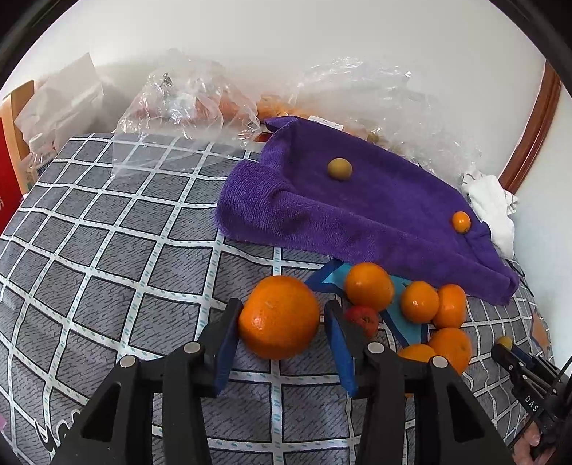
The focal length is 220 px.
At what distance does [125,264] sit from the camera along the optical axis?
0.116 metres

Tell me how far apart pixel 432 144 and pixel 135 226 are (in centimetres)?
50.0

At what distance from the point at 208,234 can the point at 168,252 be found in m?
0.030

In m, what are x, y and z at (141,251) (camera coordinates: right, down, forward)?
(-0.096, 0.011, 0.126)

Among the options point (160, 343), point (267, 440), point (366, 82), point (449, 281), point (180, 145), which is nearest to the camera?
point (267, 440)

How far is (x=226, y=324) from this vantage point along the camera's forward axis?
0.294 ft

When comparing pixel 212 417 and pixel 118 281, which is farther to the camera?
pixel 118 281

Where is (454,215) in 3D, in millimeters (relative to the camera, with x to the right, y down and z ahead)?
(260, -31, 275)

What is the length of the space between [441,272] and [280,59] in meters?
0.420

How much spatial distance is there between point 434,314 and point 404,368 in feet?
0.316

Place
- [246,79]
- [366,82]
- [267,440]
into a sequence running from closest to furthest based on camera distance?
1. [267,440]
2. [366,82]
3. [246,79]

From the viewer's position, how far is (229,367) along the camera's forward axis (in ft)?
0.255

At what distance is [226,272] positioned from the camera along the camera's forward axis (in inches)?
5.10

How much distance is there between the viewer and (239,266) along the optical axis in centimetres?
13.7

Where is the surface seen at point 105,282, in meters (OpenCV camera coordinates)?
(-0.111, 0.029, 0.102)

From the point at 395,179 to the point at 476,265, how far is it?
0.610ft

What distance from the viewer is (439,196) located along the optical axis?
0.319 metres

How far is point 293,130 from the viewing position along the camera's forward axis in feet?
0.731

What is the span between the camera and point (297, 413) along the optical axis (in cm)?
8.5

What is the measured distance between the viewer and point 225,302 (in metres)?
0.117

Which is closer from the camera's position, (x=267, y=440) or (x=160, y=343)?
(x=267, y=440)

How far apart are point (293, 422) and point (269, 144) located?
0.209 meters

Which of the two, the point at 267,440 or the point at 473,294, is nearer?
the point at 267,440
